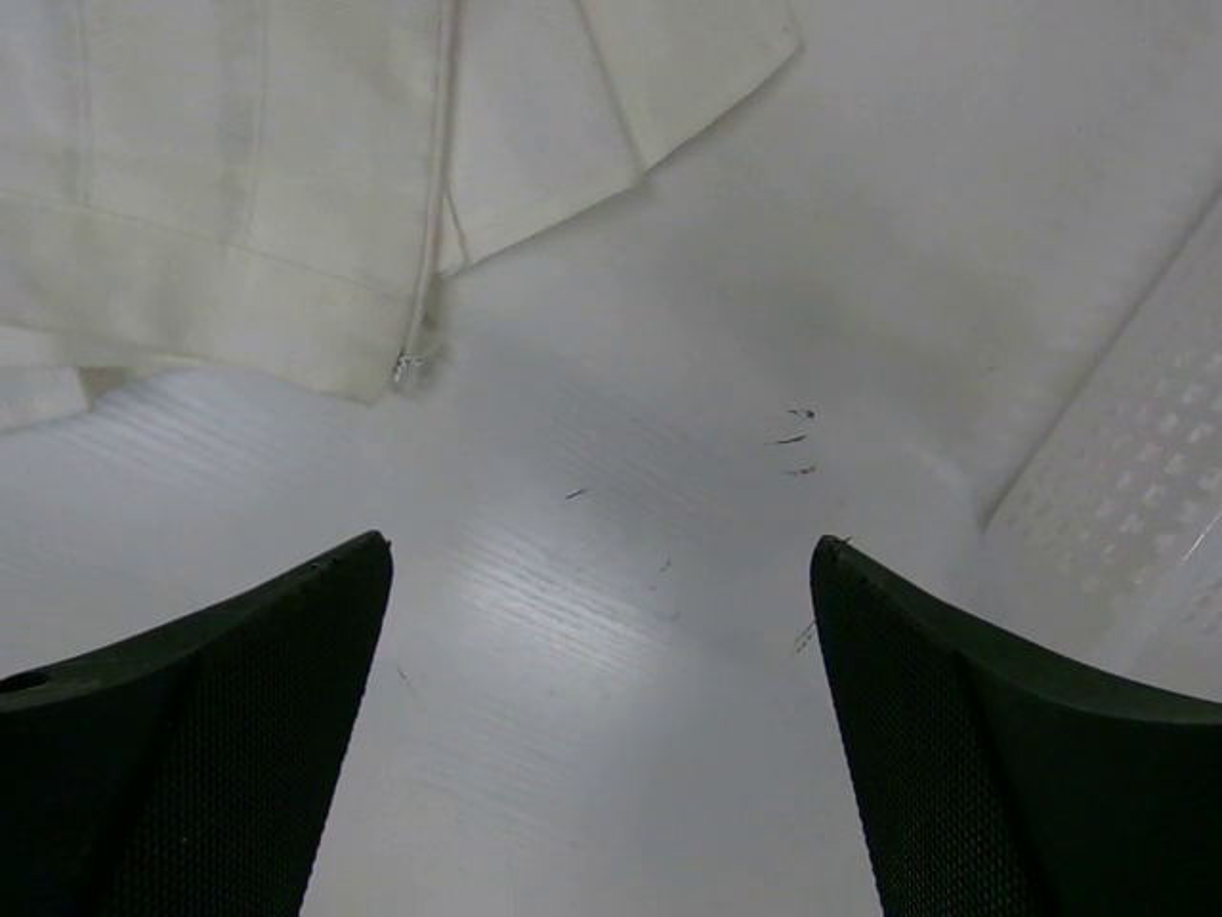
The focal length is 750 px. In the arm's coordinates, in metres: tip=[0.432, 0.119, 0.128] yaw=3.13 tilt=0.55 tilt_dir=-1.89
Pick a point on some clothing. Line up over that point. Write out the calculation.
Clothing: at (251, 213)
Spot straight below the gripper: (552, 398)
Offset right in the image: about -0.086 m
Offset up in the image: about 0.061 m
Image right, in the arm's axes = (cos(yaw), sin(yaw)) = (cos(3.13), sin(3.13)) = (-1.000, 0.012)
Image up, in the arm's axes = (-sin(yaw), cos(yaw)) = (-0.012, -1.000)
Move = offset right * image right + offset up * image up = -0.086 * (-1.000, 0.012) + 0.061 * (-0.012, -1.000) = (0.085, -0.062) m
Goal = tip + move = (0.432, 0.119) + (0.085, -0.062) = (0.517, 0.057) m
Length of the move = sqrt(0.085^2 + (-0.062)^2) = 0.105 m
Already lined up (within 0.02 m)? 0.105 >= 0.02, so no
